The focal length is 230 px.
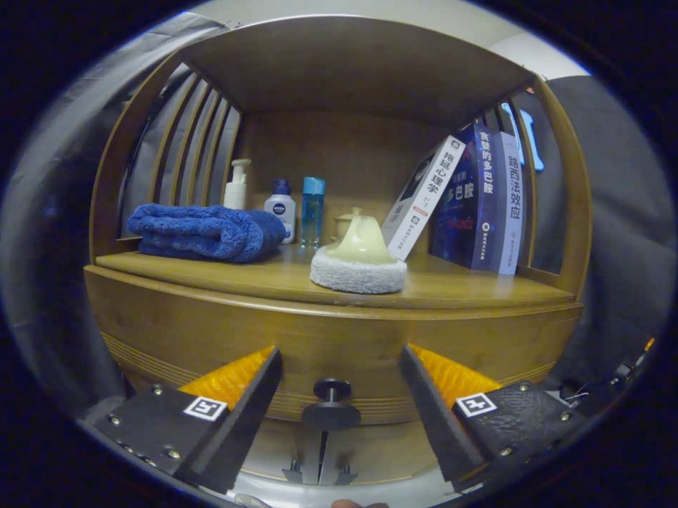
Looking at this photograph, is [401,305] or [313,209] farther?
[313,209]

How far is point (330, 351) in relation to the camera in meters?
0.137

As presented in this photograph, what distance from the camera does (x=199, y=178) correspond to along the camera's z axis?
352mm

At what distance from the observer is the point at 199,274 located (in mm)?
161

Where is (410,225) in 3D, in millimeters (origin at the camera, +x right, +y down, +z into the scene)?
(103, -47, 325)

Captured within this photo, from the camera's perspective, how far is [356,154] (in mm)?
478

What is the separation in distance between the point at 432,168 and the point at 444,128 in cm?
28.7

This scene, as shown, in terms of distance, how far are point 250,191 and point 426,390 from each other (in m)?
0.525

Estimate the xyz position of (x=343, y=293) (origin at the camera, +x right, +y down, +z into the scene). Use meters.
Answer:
(0.003, 0.030, 0.153)

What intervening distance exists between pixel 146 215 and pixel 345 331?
0.260m

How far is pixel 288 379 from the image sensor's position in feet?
0.453

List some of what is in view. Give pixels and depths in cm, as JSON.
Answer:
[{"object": "shelf", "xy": [280, 278], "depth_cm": 18.0}, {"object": "knob", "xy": [331, 404], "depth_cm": 10.6}, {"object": "books", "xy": [480, 200], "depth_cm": 28.5}, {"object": "cabinet", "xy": [337, 339], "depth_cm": 13.6}]

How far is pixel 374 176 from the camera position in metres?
0.487

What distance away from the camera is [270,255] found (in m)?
0.286

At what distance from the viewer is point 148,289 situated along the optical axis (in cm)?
13.4

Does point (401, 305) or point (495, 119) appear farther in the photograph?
point (495, 119)

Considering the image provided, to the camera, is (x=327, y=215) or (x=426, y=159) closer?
(x=426, y=159)

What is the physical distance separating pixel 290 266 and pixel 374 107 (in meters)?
0.458
